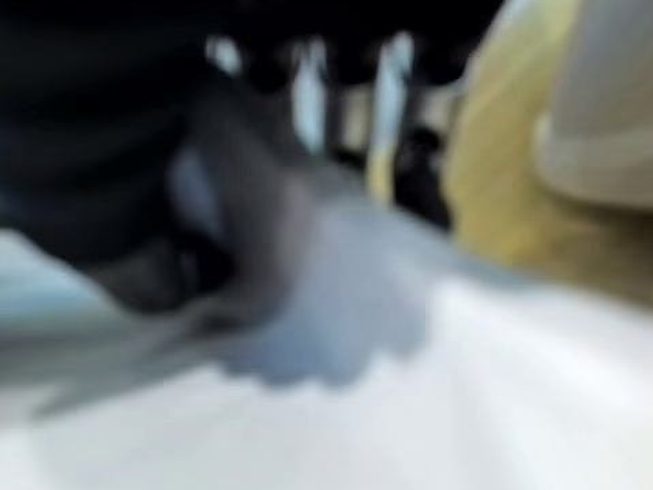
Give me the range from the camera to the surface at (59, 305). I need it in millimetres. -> About 101 millimetres from the camera.
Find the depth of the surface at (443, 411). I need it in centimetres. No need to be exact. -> That's 8 centimetres.
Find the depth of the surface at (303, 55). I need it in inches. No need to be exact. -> Roughly 4 inches from the viewpoint.
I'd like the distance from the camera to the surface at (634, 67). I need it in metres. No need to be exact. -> Roughly 0.16 metres from the viewpoint.
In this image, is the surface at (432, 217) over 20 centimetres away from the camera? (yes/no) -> no
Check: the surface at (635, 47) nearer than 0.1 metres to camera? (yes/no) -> no
